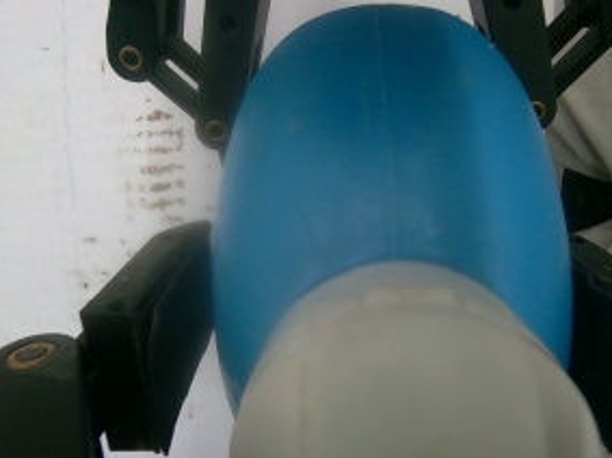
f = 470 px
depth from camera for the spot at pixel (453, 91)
Approx. 6.2 centimetres.
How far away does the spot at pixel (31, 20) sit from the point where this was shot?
Approx. 30.5 centimetres.
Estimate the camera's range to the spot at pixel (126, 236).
Approx. 31.4 centimetres.
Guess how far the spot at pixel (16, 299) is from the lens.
Approx. 32.8 centimetres.
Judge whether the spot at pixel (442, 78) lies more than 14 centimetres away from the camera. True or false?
False.
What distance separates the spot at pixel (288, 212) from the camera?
Approx. 7.3 centimetres.
